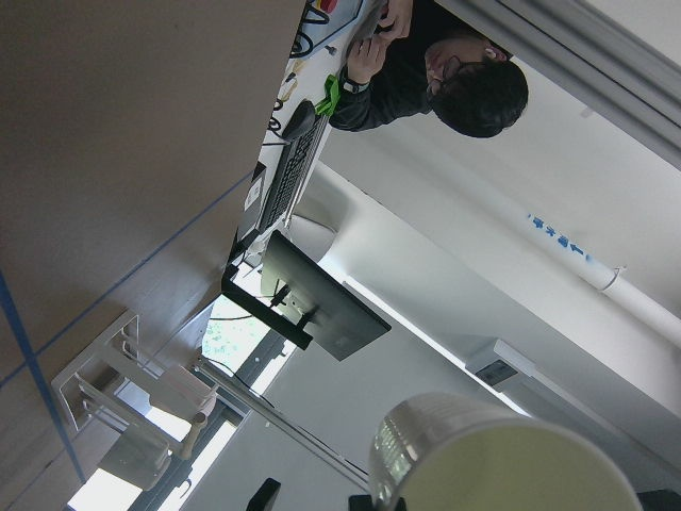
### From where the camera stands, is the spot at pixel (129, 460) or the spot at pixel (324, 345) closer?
The spot at pixel (129, 460)

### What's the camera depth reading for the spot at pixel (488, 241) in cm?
248.0 cm

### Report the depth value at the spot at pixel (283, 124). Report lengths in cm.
109.3 cm

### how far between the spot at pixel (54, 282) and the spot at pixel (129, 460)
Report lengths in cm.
35.3 cm

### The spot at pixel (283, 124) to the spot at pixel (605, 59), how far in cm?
77.4 cm

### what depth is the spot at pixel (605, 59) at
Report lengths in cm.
41.5 cm

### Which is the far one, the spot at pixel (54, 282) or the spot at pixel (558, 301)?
The spot at pixel (558, 301)

